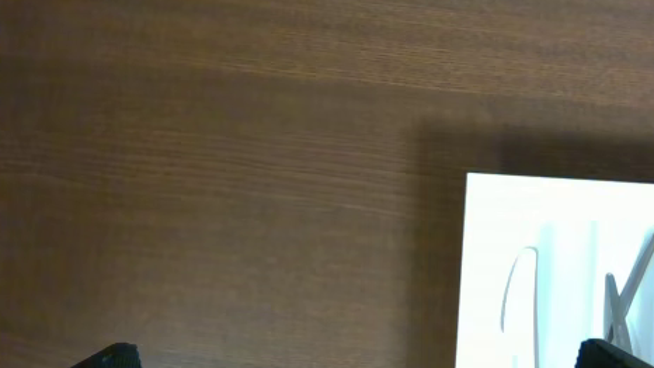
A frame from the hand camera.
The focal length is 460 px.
[INFO] camera depth of the spot at pixel 553,219: 13.4 inches
[INFO] the spot at pixel 119,115 to the spot at pixel 79,61 straight line: 2.3 inches
[INFO] the spot at pixel 119,115 depth value: 15.4 inches
[INFO] the spot at pixel 309,177 range from camera: 14.6 inches
[INFO] the spot at pixel 279,316 depth from viewpoint: 14.5 inches
